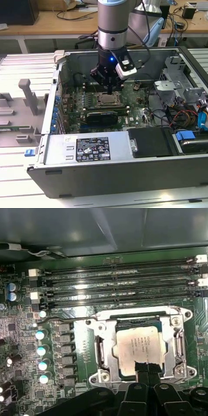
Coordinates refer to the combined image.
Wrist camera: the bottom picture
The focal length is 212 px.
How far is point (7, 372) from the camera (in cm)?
20.5
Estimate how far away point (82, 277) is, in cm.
20.2
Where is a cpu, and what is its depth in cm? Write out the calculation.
Location: (136, 345)
Edges: (116, 356), (162, 339)
Apparent size = sqrt((162 - 116)^2 + (356 - 339)^2) = 49 px
Actual size ≈ 4.6 cm
Distance from the camera = focal length * actual size / apparent size = 212 * 4.6 / 49 = 19.9 cm
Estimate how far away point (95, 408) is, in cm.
9.8
